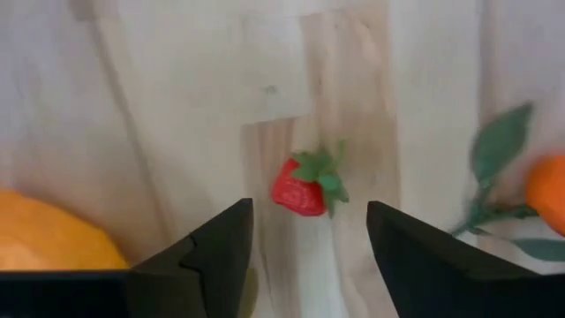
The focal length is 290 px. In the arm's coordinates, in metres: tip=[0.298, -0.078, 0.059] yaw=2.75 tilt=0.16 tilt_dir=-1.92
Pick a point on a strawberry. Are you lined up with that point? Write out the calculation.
Strawberry: at (309, 188)
Where the gripper would land: (306, 190)
Error right in the picture ≈ 0.002 m
Error up in the picture ≈ 0.001 m
Picture right, in the arm's axes = (cos(yaw), sin(yaw)) = (cos(2.75), sin(2.75)) = (-0.924, 0.382)
Picture up, in the arm's axes = (-sin(yaw), cos(yaw)) = (-0.382, -0.924)
Move = error right × picture right + error up × picture up = 0.002 × (-0.924, 0.382) + 0.001 × (-0.382, -0.924) = (-0.002, 0.000) m
Goal = tip + move = (0.298, -0.078) + (-0.002, 0.000) = (0.296, -0.078) m
Distance to move = √((-0.002)² + 0.000²) = 0.002 m
Lined up (within 0.02 m)? 0.002 < 0.02, so yes
